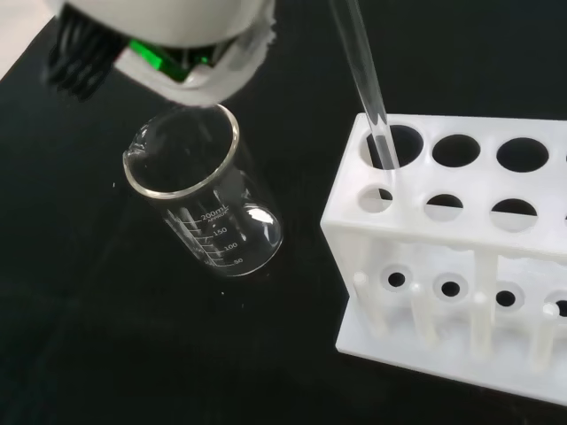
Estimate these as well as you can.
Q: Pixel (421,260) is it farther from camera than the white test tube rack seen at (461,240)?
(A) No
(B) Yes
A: B
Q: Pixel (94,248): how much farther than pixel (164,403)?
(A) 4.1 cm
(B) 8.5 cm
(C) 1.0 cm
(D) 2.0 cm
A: B
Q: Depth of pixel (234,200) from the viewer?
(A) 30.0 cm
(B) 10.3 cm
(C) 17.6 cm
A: A
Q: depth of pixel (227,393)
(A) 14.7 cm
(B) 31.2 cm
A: B
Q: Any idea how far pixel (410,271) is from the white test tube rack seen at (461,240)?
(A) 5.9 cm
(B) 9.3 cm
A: B
